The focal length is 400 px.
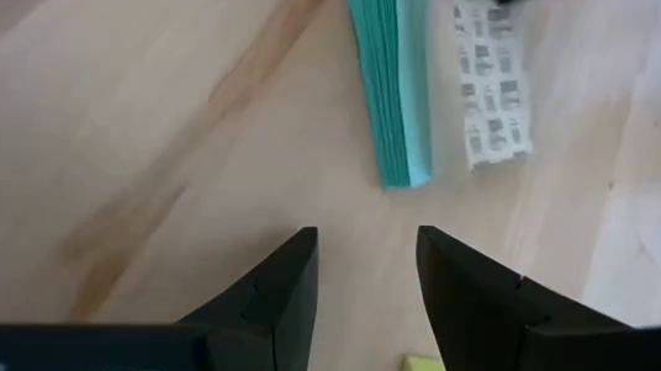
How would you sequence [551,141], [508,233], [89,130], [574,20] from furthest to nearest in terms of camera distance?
[574,20] → [551,141] → [508,233] → [89,130]

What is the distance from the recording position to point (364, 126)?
127 millimetres

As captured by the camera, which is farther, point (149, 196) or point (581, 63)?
point (581, 63)

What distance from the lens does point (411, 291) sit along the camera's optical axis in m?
0.135

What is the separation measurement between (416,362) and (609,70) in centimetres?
21.0

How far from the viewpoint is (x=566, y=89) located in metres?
0.202

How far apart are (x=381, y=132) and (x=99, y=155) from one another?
0.080m

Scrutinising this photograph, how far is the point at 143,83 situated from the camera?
91mm

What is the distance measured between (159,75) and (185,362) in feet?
0.250

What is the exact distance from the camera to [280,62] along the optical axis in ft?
0.366

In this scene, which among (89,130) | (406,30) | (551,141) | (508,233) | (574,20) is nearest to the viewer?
(89,130)

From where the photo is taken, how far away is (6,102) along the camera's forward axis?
77 millimetres

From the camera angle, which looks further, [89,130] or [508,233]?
[508,233]

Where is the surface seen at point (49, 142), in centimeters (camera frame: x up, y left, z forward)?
(0.9, 5.8, 8.1)

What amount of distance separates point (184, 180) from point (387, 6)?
0.080m

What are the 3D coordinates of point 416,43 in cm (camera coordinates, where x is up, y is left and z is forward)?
(4.6, -2.8, 12.7)

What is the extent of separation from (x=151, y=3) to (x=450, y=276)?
9.3 centimetres

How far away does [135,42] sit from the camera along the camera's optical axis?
91 mm

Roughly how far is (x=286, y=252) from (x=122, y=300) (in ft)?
0.123

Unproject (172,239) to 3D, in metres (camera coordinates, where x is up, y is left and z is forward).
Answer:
(-0.013, 0.037, 0.093)

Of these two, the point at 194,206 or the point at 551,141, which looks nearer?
the point at 194,206

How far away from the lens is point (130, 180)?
0.089 meters

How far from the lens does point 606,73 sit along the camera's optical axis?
9.03 inches
